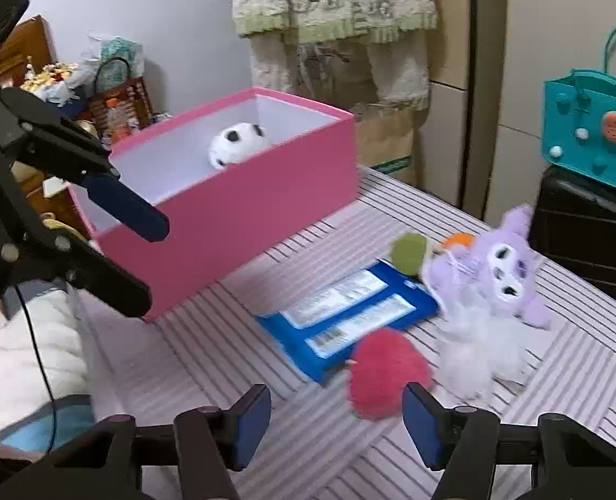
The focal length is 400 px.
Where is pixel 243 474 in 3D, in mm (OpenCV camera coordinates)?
(-45, 146, 232)

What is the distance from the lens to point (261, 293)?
1.196ft

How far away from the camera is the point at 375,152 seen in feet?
3.833

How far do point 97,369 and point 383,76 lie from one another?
1.155m

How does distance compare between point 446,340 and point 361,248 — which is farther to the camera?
point 361,248

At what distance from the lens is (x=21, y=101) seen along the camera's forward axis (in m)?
0.172

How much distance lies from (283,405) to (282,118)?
0.368 m

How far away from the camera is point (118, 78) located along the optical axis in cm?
114.0

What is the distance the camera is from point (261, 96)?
1.720 feet

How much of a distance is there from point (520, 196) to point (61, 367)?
3.874 feet

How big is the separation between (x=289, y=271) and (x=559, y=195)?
64.6 cm

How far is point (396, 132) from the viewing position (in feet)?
3.860

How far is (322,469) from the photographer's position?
230mm

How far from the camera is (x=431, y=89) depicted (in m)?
1.198

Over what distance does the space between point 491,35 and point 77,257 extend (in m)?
1.251

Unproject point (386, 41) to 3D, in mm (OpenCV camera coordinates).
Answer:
(205, -587, 995)

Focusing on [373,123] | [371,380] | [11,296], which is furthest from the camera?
[373,123]

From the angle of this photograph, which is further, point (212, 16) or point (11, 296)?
point (212, 16)

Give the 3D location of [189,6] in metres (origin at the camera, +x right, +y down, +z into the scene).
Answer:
(-0.439, -0.903, 1.235)

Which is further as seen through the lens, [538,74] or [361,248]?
[538,74]

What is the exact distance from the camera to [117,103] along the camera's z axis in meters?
1.047

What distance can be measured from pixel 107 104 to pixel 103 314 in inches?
35.97

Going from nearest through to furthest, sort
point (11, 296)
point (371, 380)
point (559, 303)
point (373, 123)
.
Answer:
point (371, 380), point (559, 303), point (11, 296), point (373, 123)
